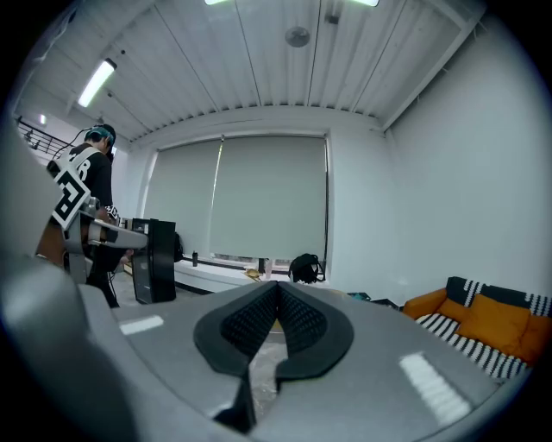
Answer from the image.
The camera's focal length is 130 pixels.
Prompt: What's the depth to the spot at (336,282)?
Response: 146.6 cm or so.

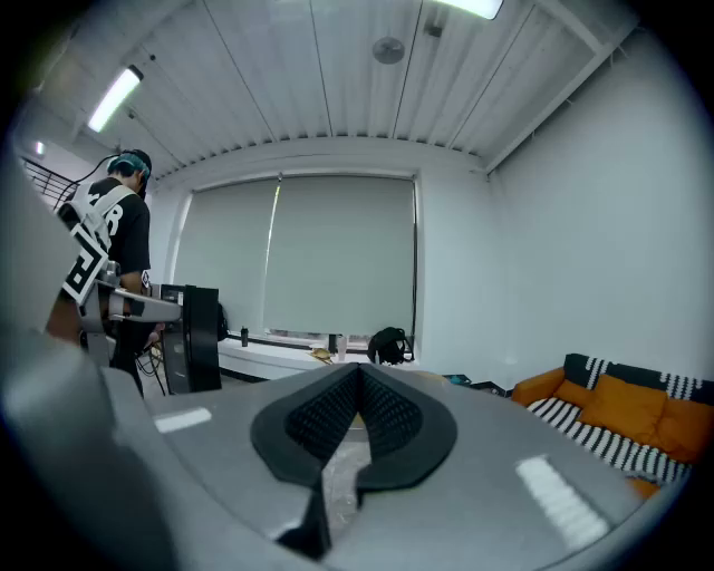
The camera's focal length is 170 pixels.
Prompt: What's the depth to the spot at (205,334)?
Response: 116.6 cm or so.

